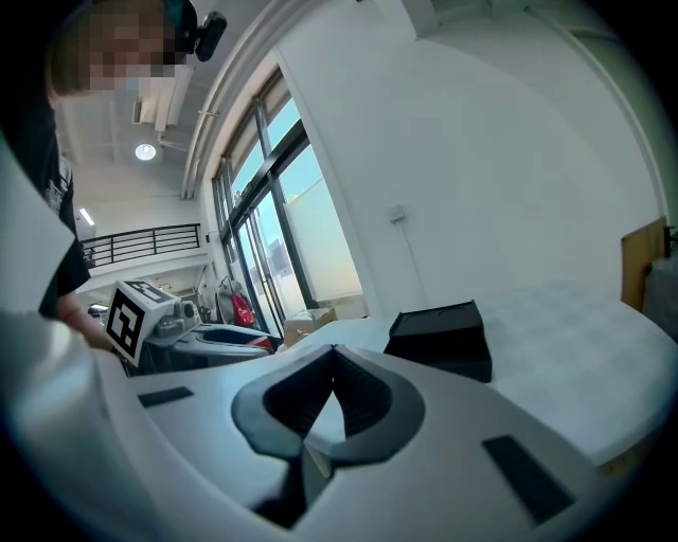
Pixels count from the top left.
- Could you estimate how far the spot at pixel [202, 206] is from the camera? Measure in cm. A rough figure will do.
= 348
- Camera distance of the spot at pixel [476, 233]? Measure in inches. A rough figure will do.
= 25
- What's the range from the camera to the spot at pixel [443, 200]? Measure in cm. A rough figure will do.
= 69
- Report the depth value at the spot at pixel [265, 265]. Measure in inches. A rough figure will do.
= 92
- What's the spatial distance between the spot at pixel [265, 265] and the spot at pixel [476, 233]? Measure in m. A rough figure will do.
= 2.48
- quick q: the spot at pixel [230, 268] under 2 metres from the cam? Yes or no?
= no
